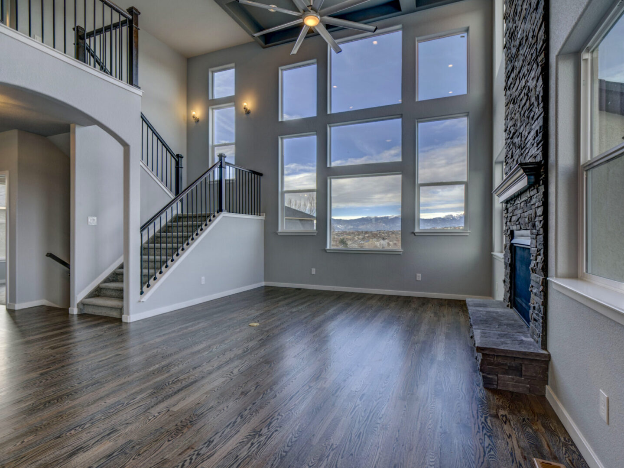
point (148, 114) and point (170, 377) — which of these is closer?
point (170, 377)

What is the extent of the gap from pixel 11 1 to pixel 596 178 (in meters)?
7.27

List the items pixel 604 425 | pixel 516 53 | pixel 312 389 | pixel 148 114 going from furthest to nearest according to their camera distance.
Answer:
1. pixel 148 114
2. pixel 516 53
3. pixel 312 389
4. pixel 604 425

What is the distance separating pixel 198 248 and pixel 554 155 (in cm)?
457

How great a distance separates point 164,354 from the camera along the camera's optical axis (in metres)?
3.04

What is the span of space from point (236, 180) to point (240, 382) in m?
4.92

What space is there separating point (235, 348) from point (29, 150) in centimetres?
455

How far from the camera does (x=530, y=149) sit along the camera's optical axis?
266 centimetres

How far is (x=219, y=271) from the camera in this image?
5648mm

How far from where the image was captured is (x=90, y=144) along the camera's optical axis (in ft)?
15.8

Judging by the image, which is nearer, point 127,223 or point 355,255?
point 127,223

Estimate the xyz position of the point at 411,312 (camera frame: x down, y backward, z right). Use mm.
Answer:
(1095, -4658, 1391)

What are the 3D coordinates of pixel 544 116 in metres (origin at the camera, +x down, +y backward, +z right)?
(-0.80, -2.27, 1.59)

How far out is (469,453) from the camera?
1.66 metres

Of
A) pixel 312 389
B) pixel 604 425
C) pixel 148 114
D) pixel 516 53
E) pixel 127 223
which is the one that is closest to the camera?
pixel 604 425

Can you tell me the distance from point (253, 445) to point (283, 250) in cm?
507

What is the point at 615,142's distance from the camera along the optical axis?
5.52 ft

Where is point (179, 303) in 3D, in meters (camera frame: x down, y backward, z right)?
(1.01, -4.87, -1.92)

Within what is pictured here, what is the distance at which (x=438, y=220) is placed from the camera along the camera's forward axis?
5659mm

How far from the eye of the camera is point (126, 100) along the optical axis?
4149 millimetres

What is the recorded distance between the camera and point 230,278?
233 inches

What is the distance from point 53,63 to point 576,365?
4.83 meters

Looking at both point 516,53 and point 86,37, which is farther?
point 86,37
